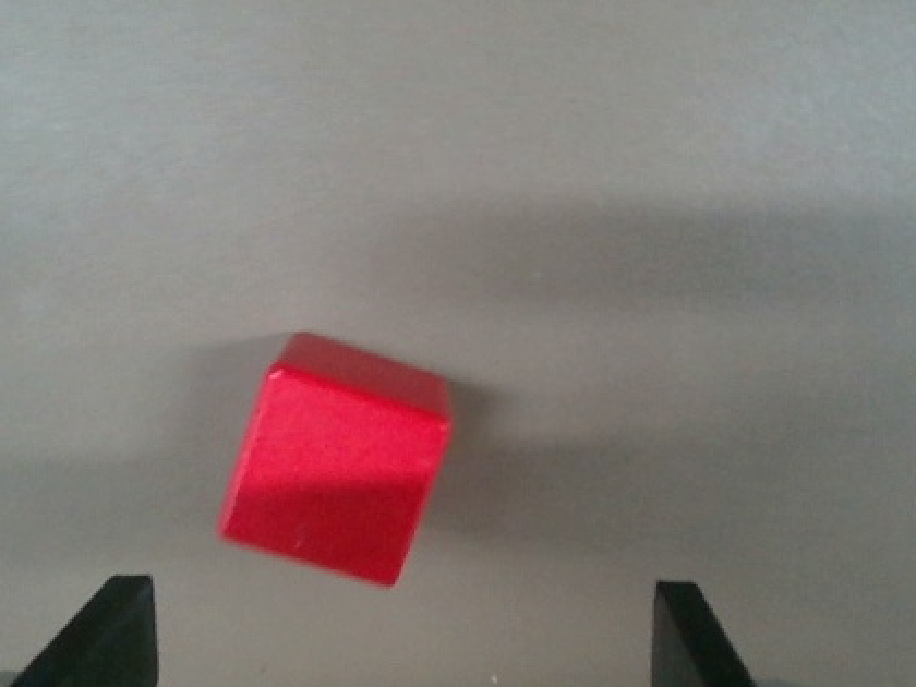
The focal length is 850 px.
[INFO] left/right shift for the red block (centimeters; positive means right): -2
[INFO] fingertip advance needed to reach the red block (centimeters): 6
